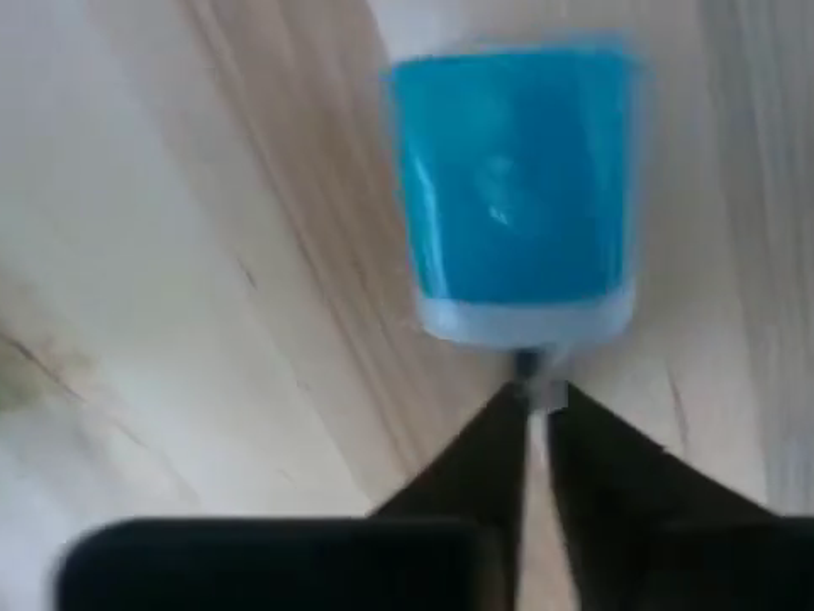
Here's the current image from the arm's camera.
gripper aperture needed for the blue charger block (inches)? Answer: The blue charger block is approximately 1.3 in in width.
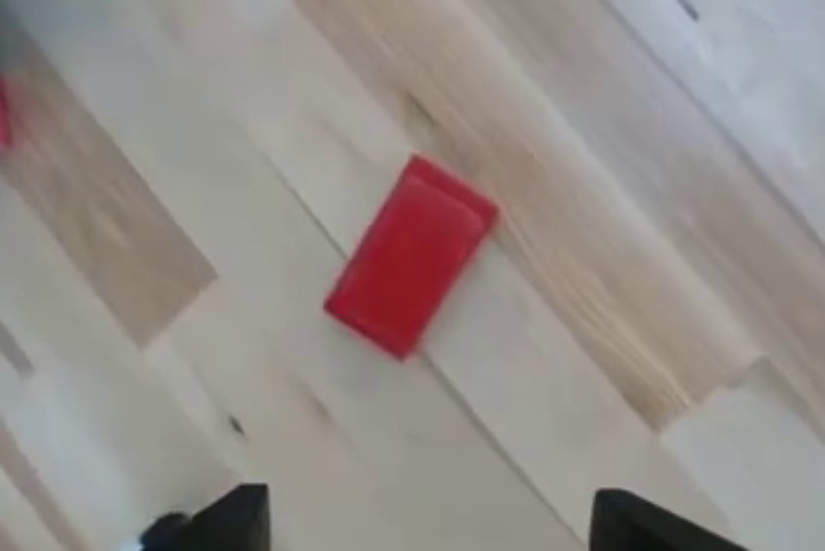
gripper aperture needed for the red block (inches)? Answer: The red block is approximately 1.4 in in width.
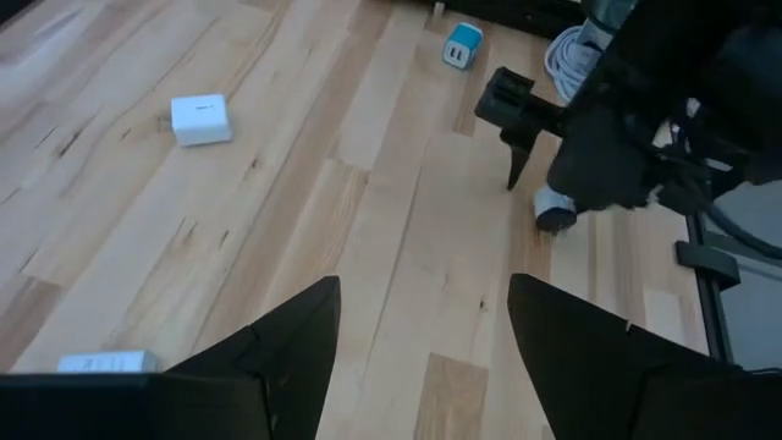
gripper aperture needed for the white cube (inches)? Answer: The white cube is approximately 1.8 in in width.
